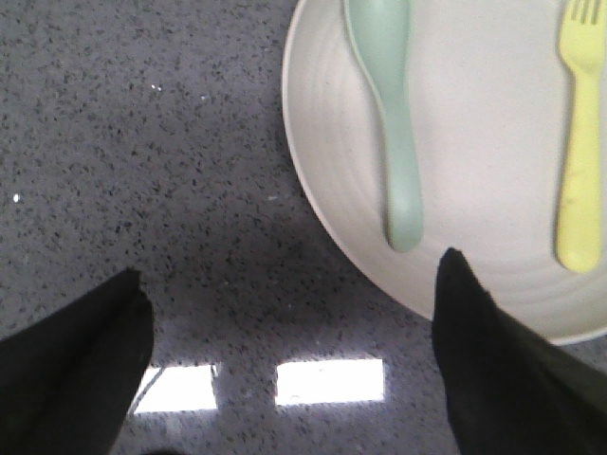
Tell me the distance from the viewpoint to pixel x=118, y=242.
228 mm
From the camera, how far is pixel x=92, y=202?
230 mm
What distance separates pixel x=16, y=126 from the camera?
233 mm
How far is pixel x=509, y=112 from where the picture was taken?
258 mm
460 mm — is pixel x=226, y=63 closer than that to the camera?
yes
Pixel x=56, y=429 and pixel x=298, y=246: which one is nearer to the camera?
pixel x=56, y=429
